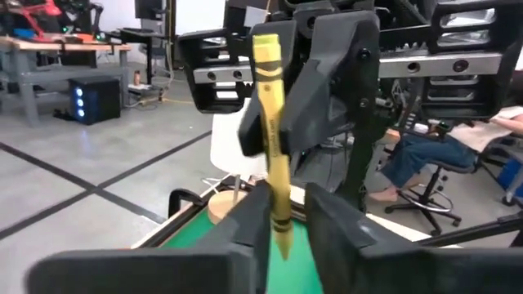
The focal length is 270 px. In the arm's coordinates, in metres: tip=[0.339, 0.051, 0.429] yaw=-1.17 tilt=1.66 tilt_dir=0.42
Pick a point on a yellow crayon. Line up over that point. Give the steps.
Yellow crayon: at (271, 140)
Going straight down, the gripper lands at: (288, 195)
Gap right in the image ≈ -0.012 m
Gap up in the image ≈ -0.003 m
Image right, in the arm's axes = (cos(yaw), sin(yaw)) = (cos(-1.17), sin(-1.17)) = (0.390, -0.921)
Image up, in the arm's axes = (-sin(yaw), cos(yaw)) = (0.921, 0.390)
Move = gap right × image right + gap up × image up = -0.012 × (0.390, -0.921) + (-0.003) × (0.921, 0.390) = (-0.007, 0.010) m
New position = tip + move = (0.339, 0.051) + (-0.007, 0.010) = (0.332, 0.061) m
Length of the move = √((-0.007)² + 0.010²) = 0.012 m
Lined up before the move (within 0.02 m)? 0.012 < 0.02, so yes
